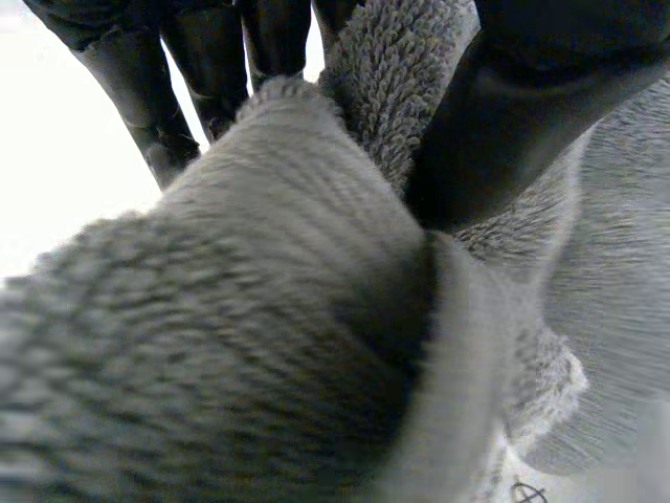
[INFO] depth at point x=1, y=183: 56.1 centimetres.
